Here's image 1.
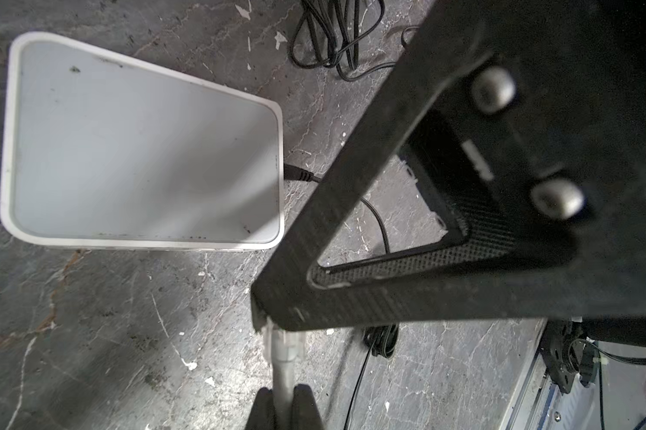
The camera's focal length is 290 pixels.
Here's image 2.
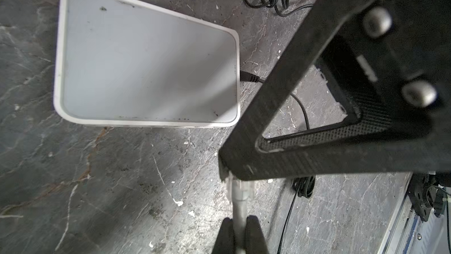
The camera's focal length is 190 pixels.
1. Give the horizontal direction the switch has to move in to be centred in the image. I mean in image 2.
right
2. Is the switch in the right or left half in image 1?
left
